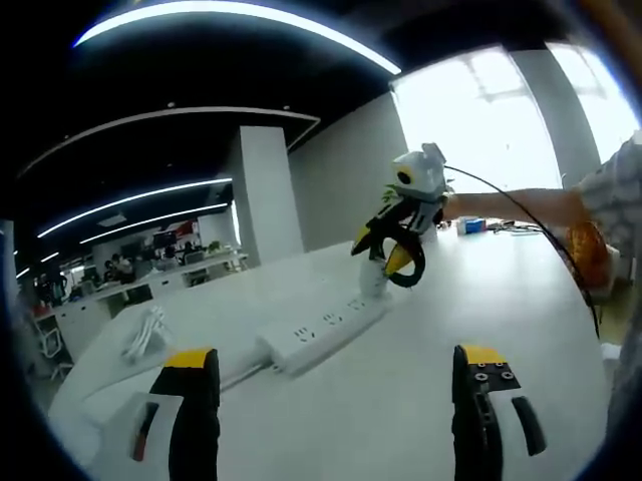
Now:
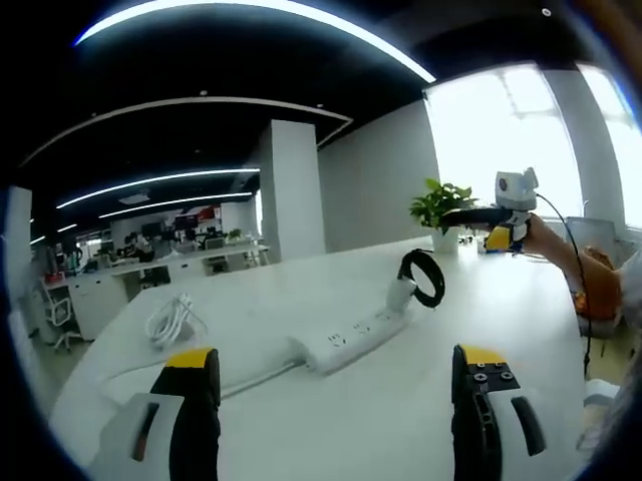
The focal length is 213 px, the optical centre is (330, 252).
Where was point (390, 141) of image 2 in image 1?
[360, 137]
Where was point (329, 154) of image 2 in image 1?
[300, 157]
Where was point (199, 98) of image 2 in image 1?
[167, 111]
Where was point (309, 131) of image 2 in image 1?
[278, 135]
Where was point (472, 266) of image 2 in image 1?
[454, 248]
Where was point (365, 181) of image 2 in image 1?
[338, 180]
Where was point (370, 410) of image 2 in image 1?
[346, 412]
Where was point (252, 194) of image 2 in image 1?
[227, 205]
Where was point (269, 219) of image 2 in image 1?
[245, 228]
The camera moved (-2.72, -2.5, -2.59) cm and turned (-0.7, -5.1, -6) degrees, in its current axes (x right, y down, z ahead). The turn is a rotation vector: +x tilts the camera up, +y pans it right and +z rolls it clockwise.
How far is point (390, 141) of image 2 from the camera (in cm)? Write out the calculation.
In image 1: (360, 137)
Lens distortion: too large to triangulate
Depth ≈ 261.6 cm
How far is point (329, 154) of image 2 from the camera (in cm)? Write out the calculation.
In image 1: (300, 157)
Lens distortion: too large to triangulate
Depth ≈ 376.0 cm
